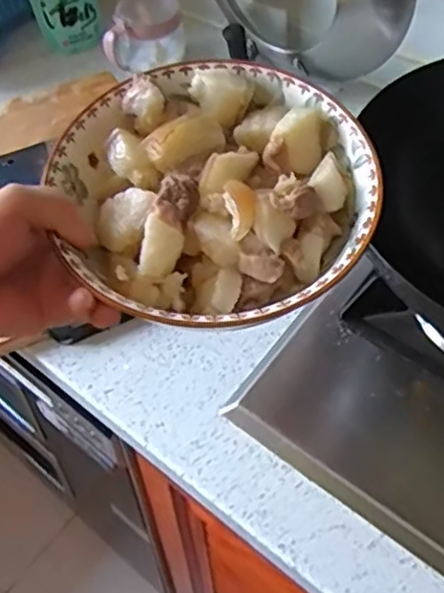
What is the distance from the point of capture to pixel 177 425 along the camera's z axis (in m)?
0.612

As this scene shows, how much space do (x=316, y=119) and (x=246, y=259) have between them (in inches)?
3.96

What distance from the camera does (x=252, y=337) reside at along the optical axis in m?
0.648

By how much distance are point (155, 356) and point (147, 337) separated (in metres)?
0.023

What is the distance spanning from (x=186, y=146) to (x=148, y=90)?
4.0 cm

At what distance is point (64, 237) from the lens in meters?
0.340

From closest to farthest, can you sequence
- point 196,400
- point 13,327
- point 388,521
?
point 13,327
point 388,521
point 196,400

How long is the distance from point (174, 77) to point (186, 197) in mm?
95

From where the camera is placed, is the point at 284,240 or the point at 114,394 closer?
the point at 284,240

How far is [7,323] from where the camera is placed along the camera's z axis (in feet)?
1.099

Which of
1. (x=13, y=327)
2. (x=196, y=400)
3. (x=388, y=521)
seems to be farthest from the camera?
(x=196, y=400)

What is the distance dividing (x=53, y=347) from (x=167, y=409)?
13.4cm

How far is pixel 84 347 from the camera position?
659 mm

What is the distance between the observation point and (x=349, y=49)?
0.780 m

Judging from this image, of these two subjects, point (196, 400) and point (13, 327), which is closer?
point (13, 327)

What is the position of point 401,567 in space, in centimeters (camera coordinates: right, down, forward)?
(13.3, 19.7, 54.1)

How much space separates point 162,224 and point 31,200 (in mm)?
66

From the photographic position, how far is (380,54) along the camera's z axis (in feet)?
2.557

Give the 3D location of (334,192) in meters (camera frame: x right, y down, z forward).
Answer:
(0.061, -0.057, 0.360)

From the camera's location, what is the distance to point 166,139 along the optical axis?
14.30 inches

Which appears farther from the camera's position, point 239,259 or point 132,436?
point 132,436

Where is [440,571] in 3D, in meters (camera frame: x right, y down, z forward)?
(0.161, 0.199, 0.538)

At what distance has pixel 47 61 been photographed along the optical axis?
989 mm
